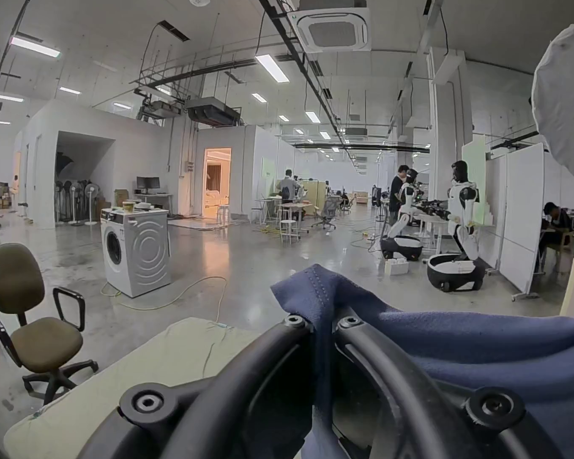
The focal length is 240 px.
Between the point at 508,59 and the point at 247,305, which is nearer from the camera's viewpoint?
the point at 247,305

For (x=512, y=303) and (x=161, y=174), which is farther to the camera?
(x=161, y=174)

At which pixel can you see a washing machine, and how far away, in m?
(137, 252), 2.112 m

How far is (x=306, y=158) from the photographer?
7.481 metres

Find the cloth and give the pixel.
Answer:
(531, 349)

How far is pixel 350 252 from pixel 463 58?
5.716m

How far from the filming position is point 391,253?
3613mm

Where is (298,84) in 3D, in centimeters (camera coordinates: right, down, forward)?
(22.6, -434.3, 636.2)

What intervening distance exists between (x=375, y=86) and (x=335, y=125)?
187.5 centimetres

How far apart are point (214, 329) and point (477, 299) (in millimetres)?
2594

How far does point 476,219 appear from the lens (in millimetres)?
2896

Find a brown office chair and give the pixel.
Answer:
(33,327)

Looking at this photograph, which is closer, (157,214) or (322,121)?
(157,214)

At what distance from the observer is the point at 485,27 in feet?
8.442

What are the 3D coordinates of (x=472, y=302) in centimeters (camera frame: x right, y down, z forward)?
(191.3, 85.2, 197.1)

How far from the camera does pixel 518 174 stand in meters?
1.983

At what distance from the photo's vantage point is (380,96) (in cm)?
690.1

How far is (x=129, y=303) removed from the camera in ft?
6.550

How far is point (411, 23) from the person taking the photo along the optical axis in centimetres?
347.5

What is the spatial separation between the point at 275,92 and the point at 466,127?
577.5 centimetres
